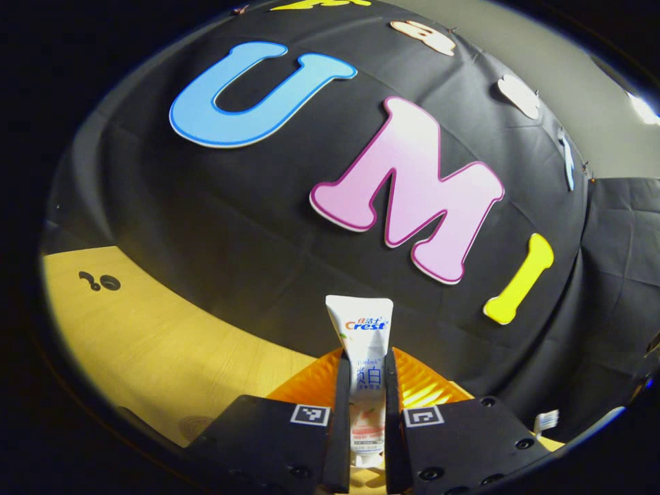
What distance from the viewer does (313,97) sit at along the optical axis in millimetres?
308

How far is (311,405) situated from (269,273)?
0.335 m

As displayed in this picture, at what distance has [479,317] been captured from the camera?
446 mm

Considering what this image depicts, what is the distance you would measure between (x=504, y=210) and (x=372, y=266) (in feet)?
1.173

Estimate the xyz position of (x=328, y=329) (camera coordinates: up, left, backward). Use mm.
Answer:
(-188, 7, -420)

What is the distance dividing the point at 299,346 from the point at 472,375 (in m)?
0.613

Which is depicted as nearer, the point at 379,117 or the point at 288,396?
the point at 288,396

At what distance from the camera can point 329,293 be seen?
398 millimetres

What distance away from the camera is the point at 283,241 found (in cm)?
36.8

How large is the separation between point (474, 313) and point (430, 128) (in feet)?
1.643

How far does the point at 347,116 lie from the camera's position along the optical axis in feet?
1.063

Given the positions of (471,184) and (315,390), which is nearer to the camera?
(315,390)

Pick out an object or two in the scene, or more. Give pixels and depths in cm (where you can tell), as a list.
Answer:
- white toothpaste tube (362, 344): 11.4 cm
- wooden desktop (158, 344)

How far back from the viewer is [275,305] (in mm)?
403

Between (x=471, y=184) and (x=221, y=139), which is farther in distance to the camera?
(x=471, y=184)

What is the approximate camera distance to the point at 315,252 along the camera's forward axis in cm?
37.6

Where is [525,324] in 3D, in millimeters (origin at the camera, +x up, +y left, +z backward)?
(-301, -642, -476)

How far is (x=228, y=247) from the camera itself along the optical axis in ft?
1.200
